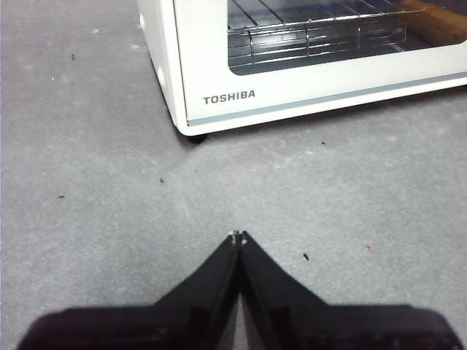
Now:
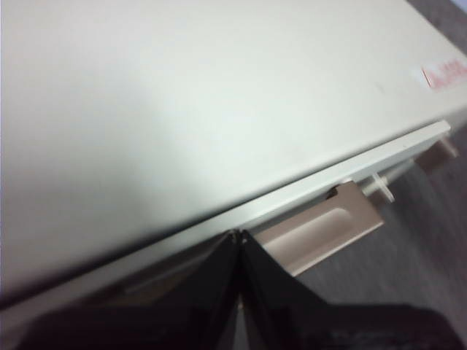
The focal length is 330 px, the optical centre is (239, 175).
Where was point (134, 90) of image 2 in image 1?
out of view
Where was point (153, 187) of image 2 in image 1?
out of view
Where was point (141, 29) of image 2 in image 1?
out of view
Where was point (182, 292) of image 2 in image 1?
on the gripper
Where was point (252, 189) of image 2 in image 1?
out of view
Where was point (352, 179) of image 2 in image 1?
out of view
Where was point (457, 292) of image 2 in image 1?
out of view
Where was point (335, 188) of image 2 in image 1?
out of view
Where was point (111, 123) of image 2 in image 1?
out of view
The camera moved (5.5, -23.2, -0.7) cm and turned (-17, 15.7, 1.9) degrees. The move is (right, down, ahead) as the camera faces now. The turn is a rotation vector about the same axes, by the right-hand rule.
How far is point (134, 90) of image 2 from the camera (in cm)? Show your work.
Same point in image 1: out of view, so can't triangulate
Depth by eye ≈ 13.8 cm
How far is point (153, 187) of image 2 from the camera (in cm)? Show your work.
Same point in image 1: out of view, so can't triangulate
Depth by eye ≈ 11.9 cm
